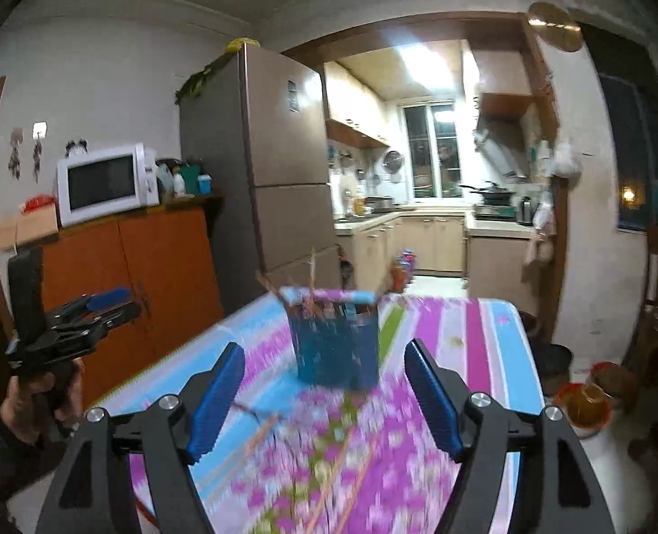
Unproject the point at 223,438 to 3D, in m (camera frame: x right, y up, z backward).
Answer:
(-0.157, -0.255, -0.330)

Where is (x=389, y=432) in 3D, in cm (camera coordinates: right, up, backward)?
(8.6, -22.9, -32.7)

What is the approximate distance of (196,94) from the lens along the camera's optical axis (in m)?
1.11

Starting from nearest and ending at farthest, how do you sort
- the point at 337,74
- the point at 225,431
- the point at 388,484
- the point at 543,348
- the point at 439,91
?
1. the point at 388,484
2. the point at 225,431
3. the point at 543,348
4. the point at 337,74
5. the point at 439,91

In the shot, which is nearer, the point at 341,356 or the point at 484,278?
the point at 341,356

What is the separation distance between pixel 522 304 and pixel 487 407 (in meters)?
1.88

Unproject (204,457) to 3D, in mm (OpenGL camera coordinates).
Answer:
(-177, -269, -290)

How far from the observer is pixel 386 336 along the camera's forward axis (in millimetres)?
586

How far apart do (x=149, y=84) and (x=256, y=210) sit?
105.1cm

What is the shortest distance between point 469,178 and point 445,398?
3.72m

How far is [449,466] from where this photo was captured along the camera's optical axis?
9.78 inches

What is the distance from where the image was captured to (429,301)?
2.420 feet

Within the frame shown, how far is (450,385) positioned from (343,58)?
8.921ft

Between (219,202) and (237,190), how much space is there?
15.0cm

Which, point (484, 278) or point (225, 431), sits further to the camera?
point (484, 278)

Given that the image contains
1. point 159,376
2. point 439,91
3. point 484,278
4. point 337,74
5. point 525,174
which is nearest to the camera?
point 159,376

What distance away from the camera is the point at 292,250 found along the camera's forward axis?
1.24 meters

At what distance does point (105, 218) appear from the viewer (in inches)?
28.10

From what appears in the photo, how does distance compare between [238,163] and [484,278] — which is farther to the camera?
[484,278]

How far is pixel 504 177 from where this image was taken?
256.3 centimetres

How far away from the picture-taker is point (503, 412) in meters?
0.06

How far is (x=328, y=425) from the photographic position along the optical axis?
35.5 cm

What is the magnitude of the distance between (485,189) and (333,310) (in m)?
2.32
